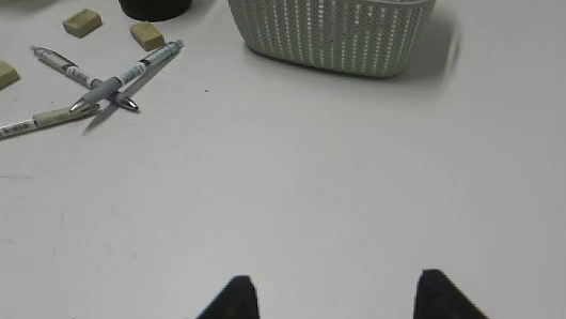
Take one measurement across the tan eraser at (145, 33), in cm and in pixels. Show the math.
Actual size ≈ 3.6 cm
Edges: (135, 23), (159, 47)
Size in pixels = √((159 − 135)² + (47 − 23)²) = 34 px
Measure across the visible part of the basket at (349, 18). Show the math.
Actual size ≈ 18.6 cm
Edges: (235, 20), (426, 20)
Size in pixels = 426 − 235 = 191 px
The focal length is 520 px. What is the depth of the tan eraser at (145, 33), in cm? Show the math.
Depth = focal length × actual size ÷ size in pixels = 520 × 3.6 ÷ 34 = 55.1 cm
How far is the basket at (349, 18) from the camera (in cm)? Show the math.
Depth = focal length × actual size ÷ size in pixels = 520 × 18.6 ÷ 191 = 50.6 cm
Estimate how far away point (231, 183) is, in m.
0.437
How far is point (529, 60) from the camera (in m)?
0.557
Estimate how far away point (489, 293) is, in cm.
38.2
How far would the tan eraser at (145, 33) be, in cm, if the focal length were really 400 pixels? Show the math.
Depth = focal length × actual size ÷ size in pixels = 400 × 3.6 ÷ 34 = 42.4 cm
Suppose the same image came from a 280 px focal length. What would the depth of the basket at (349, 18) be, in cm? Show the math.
Depth = focal length × actual size ÷ size in pixels = 280 × 18.6 ÷ 191 = 27.3 cm
